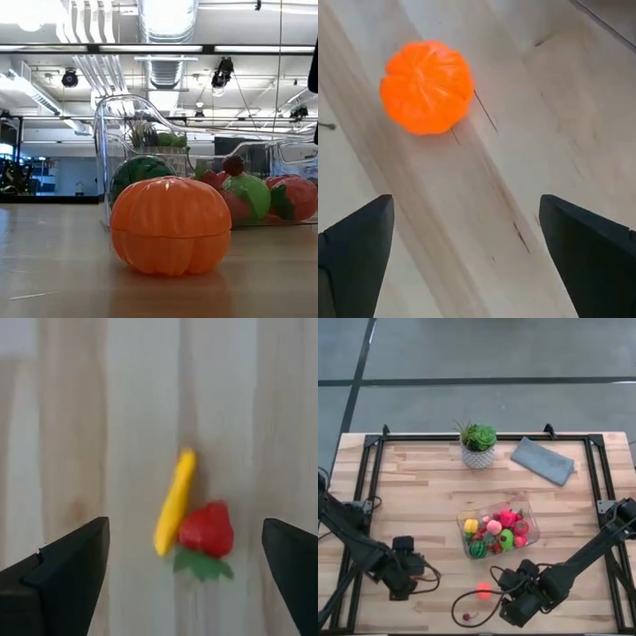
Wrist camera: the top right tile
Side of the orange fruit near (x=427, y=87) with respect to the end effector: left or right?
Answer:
Left.
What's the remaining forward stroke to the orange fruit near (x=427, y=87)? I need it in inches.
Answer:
2 inches.
